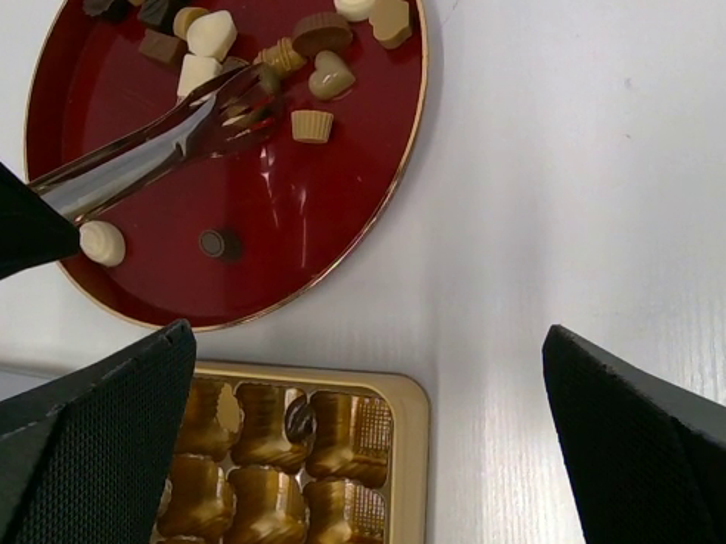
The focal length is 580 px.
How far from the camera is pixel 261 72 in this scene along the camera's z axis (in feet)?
1.135

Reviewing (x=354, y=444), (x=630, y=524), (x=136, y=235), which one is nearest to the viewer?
(x=630, y=524)

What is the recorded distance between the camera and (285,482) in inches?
11.74

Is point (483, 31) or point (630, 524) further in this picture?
point (483, 31)

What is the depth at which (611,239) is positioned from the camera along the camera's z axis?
29.1 cm

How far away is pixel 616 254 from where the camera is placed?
0.289m

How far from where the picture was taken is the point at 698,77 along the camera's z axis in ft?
0.933

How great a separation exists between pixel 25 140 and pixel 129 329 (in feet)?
0.521

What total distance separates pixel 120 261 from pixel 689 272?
351mm

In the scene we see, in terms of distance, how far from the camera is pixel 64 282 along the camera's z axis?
0.425m

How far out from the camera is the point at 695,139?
0.924ft

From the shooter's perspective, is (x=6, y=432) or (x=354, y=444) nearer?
(x=6, y=432)

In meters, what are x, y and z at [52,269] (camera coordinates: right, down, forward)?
(-0.230, -0.002, 0.432)

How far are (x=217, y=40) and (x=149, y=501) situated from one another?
0.323 meters

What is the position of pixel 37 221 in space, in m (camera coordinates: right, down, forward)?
(-0.135, -0.021, 0.242)

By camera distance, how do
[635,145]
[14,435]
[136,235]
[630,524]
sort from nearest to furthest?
[14,435], [630,524], [635,145], [136,235]

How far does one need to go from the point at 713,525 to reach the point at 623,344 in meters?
0.226

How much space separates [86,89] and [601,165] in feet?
1.213

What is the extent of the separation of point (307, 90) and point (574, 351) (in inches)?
11.08

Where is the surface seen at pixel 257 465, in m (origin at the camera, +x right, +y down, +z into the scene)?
(-0.054, 0.099, 0.297)

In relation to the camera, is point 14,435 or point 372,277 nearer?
point 14,435

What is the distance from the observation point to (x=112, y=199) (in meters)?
0.277

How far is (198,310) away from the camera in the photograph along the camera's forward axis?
37.3 centimetres
